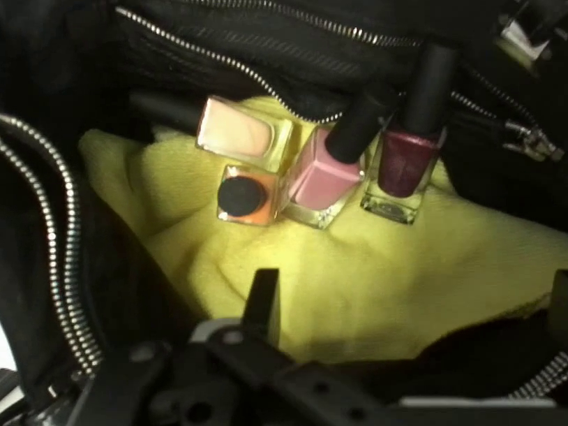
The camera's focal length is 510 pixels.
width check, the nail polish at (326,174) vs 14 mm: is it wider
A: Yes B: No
A
